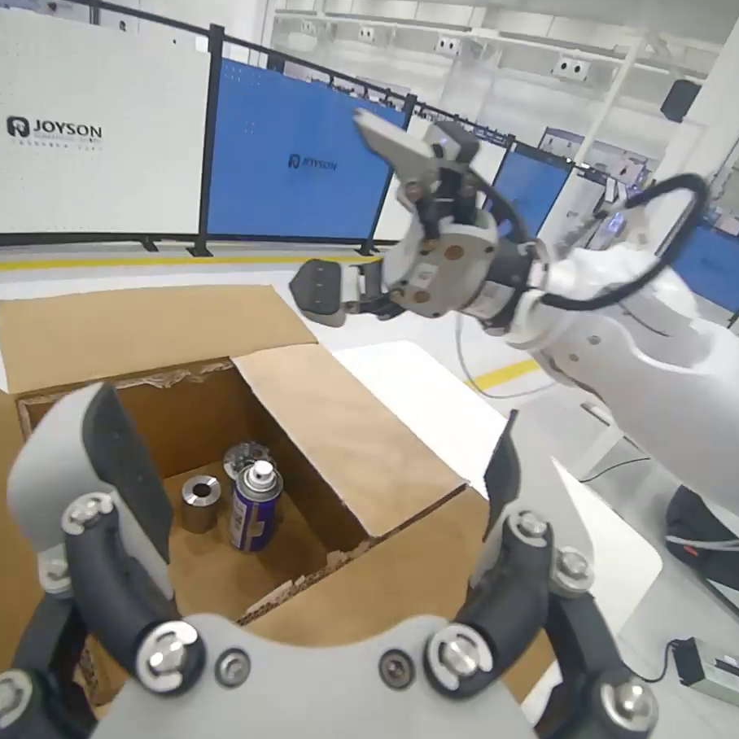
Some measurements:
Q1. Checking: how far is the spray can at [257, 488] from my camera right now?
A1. about 351mm

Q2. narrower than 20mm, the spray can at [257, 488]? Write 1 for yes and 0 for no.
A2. 0

